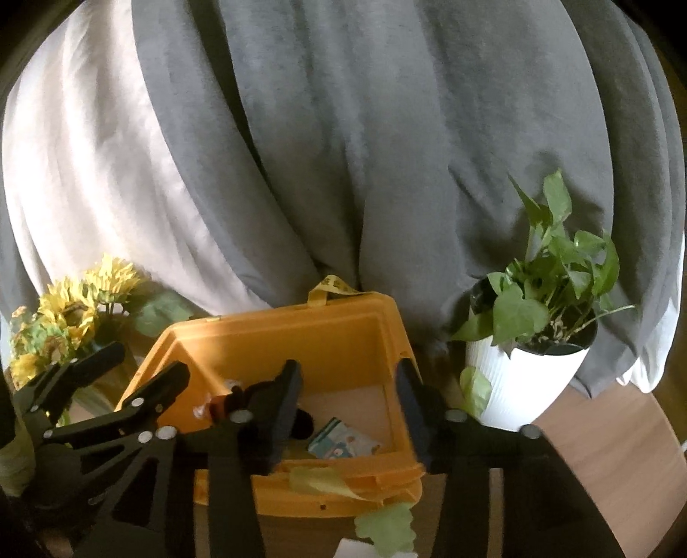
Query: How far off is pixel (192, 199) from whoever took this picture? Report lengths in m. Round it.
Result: Somewhere near 0.32 meters.
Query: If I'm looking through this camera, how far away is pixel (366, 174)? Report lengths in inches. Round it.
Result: It's 9 inches away.
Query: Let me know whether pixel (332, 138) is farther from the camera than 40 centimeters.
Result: No
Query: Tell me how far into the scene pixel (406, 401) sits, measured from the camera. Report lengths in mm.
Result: It's 96 millimeters away.
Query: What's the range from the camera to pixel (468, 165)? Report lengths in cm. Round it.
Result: Around 27 centimeters.
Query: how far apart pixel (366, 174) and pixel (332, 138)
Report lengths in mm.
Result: Around 65 millimeters, point to point.
